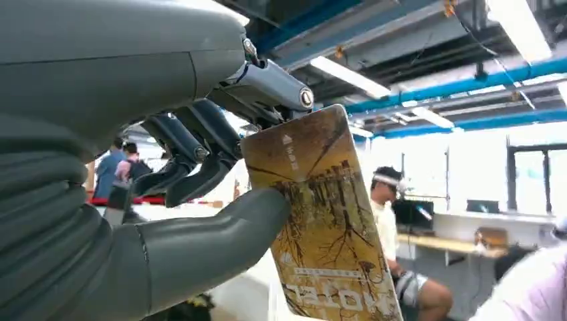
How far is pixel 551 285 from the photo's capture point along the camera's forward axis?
540 millimetres

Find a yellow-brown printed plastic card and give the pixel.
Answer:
(321, 221)

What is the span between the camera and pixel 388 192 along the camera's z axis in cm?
218.2
